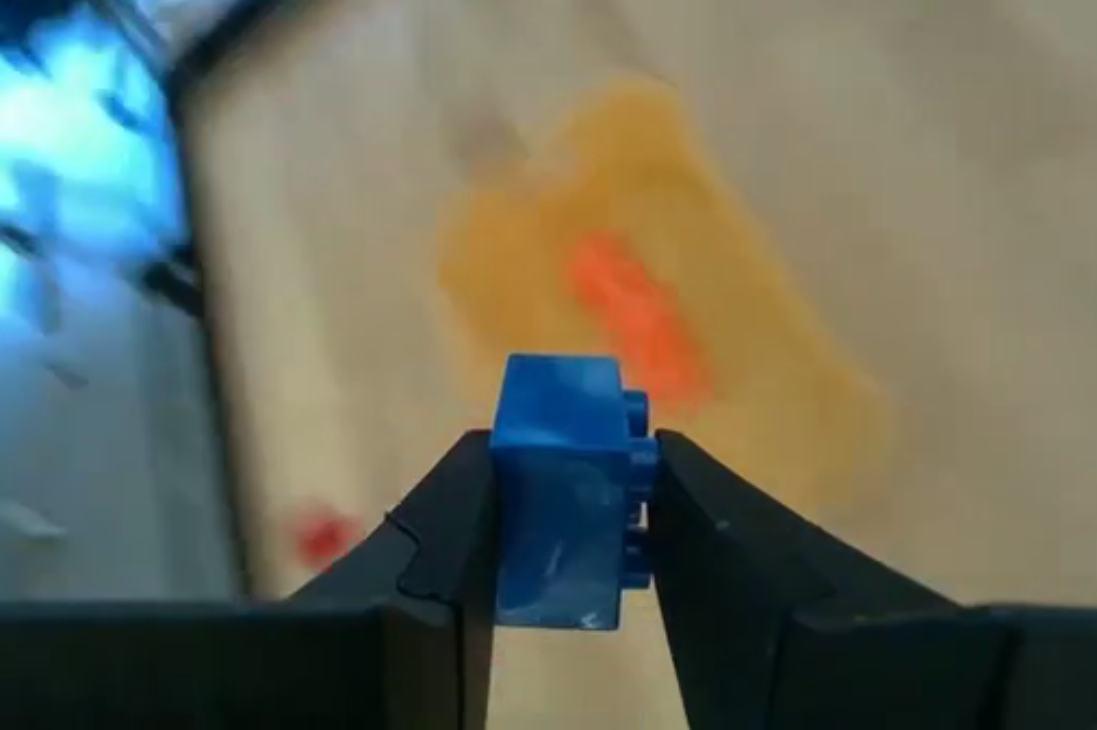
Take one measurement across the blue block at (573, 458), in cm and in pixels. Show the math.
Real size ≈ 4.4 cm
Opposite edges: (573, 356), (573, 629)
Size in the image = 629 - 356 = 273 px
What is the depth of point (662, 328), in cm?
35.3
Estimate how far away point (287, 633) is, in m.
0.04
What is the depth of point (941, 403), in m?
0.30
